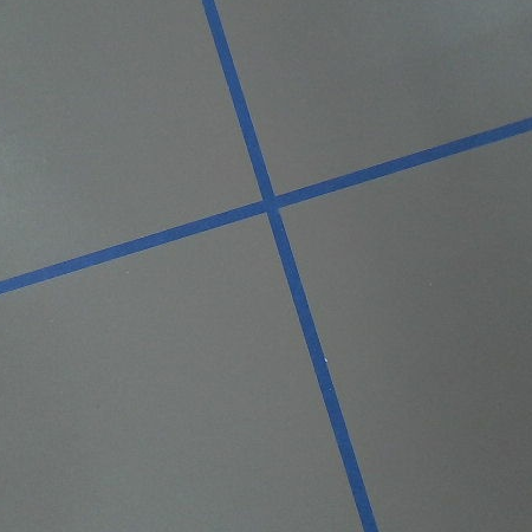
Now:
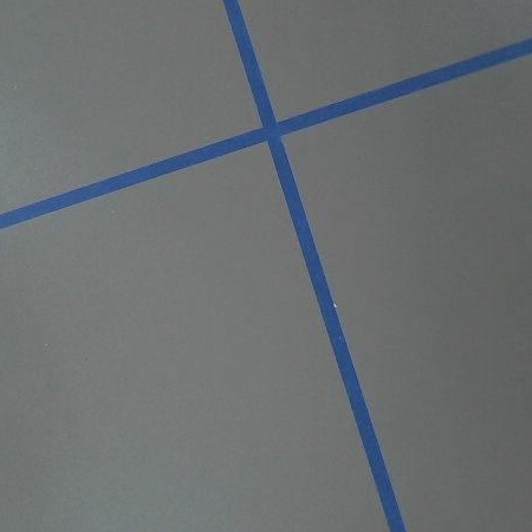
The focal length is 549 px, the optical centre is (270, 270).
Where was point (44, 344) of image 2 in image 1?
[60, 392]
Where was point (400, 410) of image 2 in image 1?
[385, 457]
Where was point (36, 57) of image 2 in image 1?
[64, 135]
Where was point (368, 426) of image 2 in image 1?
[356, 471]
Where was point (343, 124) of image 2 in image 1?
[334, 199]
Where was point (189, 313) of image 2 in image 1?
[194, 365]
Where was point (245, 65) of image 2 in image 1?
[248, 146]
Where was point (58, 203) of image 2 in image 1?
[79, 264]
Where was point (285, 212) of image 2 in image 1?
[282, 275]
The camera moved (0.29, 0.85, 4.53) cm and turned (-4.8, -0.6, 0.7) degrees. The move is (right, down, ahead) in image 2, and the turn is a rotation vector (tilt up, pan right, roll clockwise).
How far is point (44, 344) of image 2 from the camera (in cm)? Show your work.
Match in image 1: (60, 392)
Lens distortion: small
With the camera's turn undone = (60, 392) rotated by (4.8, 0.6, -0.7) degrees = (71, 347)
Disparity in x = 71 - 44 = 27 px
Pixels from centre = 71 - 270 = -199 px
Depth = (focal length × move right - pixels from centre × move ahead) / disparity = (549 × 0.29 - (-199) × 4.53) / 27 = (159.21 - (-901.47)) / 27 = 1060.68 / 27 = 39.3 cm
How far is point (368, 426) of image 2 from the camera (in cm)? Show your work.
Match in image 1: (356, 471)
Lens distortion: small
With the camera's turn undone = (356, 471) rotated by (4.8, 0.6, -0.7) degrees = (362, 420)
Disparity in x = 362 - 368 = -6 px, too small to triangulate
Estimated depth ≈ 37.6 cm
